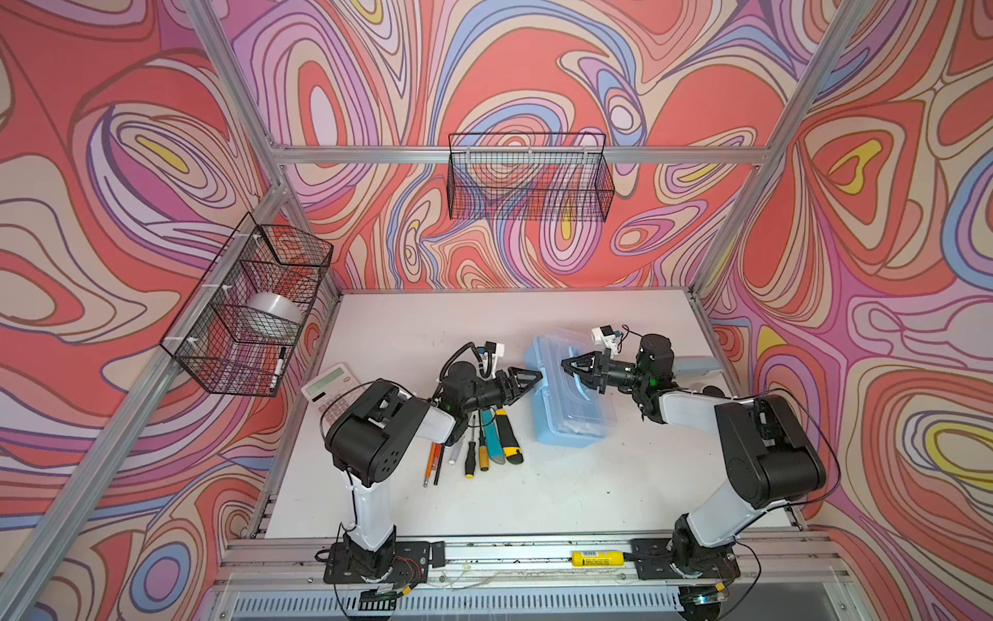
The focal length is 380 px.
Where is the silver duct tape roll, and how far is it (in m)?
(279, 316), 0.714 m
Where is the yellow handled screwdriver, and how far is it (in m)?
(484, 454), 0.874 m
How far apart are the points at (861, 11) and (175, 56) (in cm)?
124.9
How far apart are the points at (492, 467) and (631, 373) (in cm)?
37.7
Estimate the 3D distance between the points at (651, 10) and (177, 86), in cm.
89.9
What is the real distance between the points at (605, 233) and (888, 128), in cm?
59.9
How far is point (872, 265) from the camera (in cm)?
68.2
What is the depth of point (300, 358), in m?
1.074
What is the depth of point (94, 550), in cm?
51.8
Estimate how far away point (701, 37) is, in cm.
77.6
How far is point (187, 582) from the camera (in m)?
0.667
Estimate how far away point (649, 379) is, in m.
0.748
